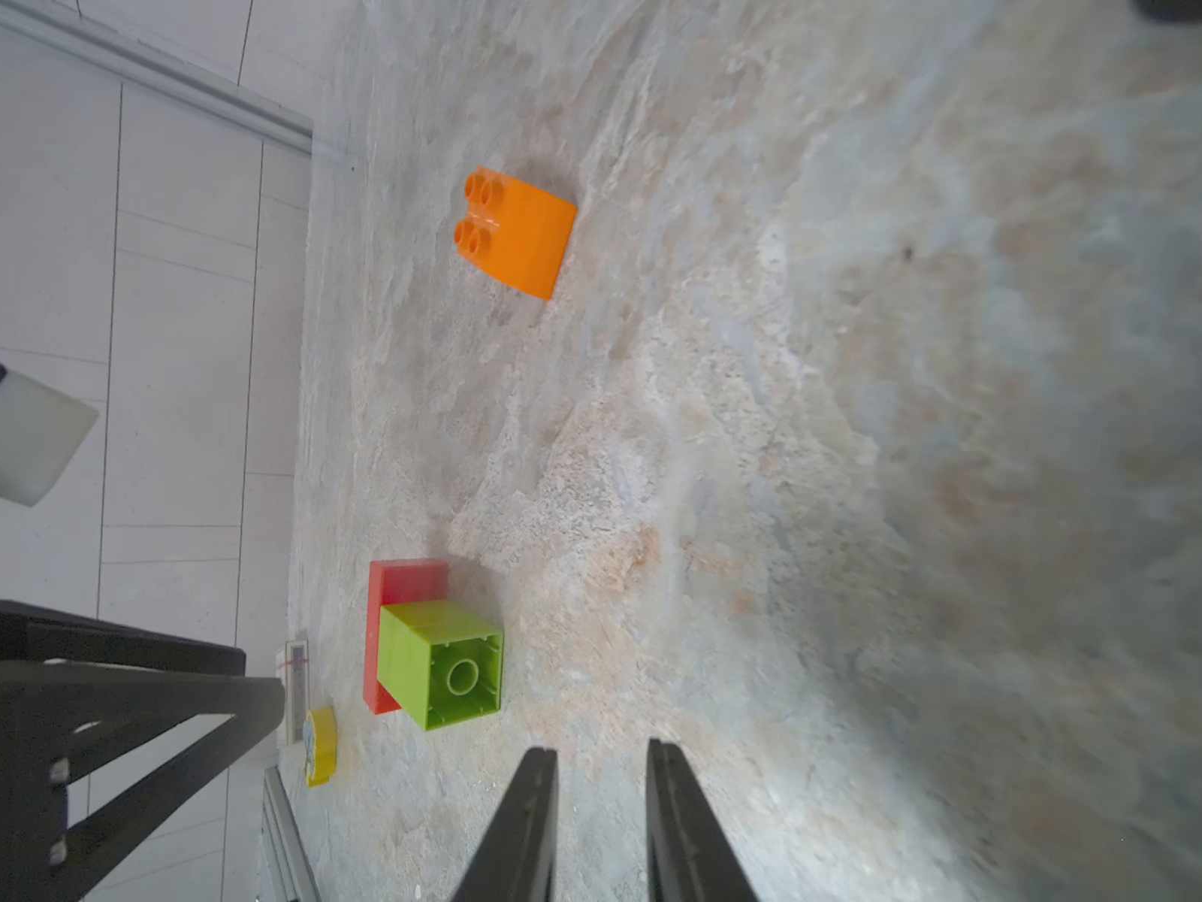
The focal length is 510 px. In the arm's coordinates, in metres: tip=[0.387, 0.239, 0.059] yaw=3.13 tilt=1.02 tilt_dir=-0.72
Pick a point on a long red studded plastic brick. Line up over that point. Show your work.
Long red studded plastic brick: at (403, 580)
Where the gripper would land: (740, 718)
Offset right in the picture ~ -0.173 m
Offset up in the picture ~ 0.022 m
Picture right, in the arm's axes = (cos(yaw), sin(yaw)) = (cos(3.13), sin(3.13)) = (-1.000, 0.012)
Picture up, in the arm's axes = (-sin(yaw), cos(yaw)) = (-0.012, -1.000)
Move = offset right * picture right + offset up * picture up = -0.173 * (-1.000, 0.012) + 0.022 * (-0.012, -1.000) = (0.173, -0.024) m
New position = tip + move = (0.387, 0.239) + (0.173, -0.024) = (0.560, 0.215) m
Distance to move = sqrt(0.173**2 + (-0.024)**2) = 0.175 m
Lined up before the move (within 0.02 m)? 0.175 >= 0.02, so no
